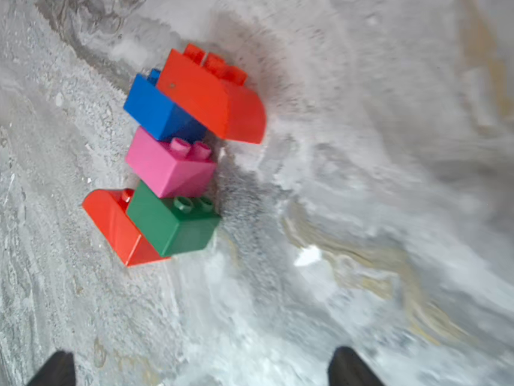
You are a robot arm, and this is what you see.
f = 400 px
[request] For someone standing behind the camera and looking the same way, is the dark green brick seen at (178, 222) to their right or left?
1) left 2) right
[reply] 1
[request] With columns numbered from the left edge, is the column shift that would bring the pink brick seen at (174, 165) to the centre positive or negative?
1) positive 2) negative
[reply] 1
